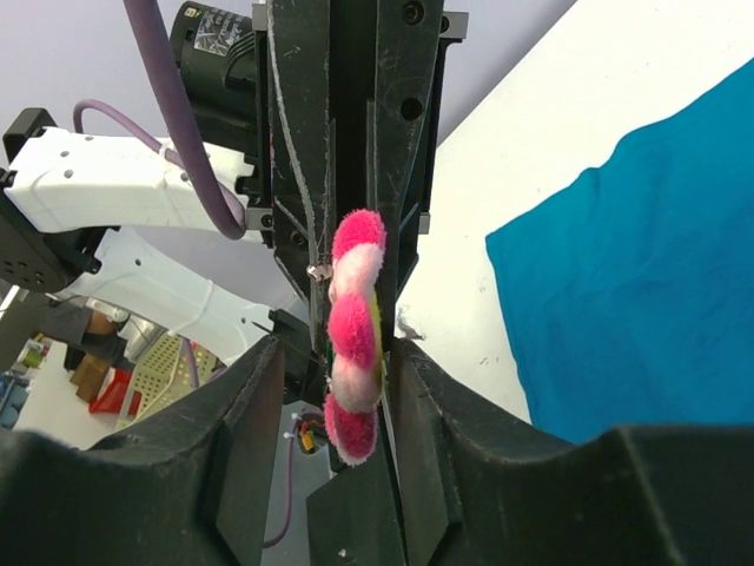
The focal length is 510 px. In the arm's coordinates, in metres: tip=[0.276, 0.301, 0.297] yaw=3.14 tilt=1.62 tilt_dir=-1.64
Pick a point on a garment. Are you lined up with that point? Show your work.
Garment: pixel (673, 265)
Where the gripper would land if lowered vertically: (726, 550)
Gap right in the picture ~ 0.055 m, after correcting for the viewing angle (in raw pixels, the point is left of the landing spot)
Gap up in the picture ~ 0.185 m
Picture right, in the arm's axes = (cos(yaw), sin(yaw)) = (cos(3.14), sin(3.14)) = (-1.000, 0.002)
Picture up, in the arm's axes = (-sin(yaw), cos(yaw)) = (-0.002, -1.000)
Move = gap right * picture right + gap up * picture up = 0.055 * (-1.000, 0.002) + 0.185 * (-0.002, -1.000) = (-0.055, -0.185) m
Goal = tip + move = (0.276, 0.301) + (-0.055, -0.185) = (0.221, 0.116) m
Distance to move = sqrt((-0.055)**2 + (-0.185)**2) = 0.193 m
Lined up (within 0.02 m)? 0.193 >= 0.02, so no
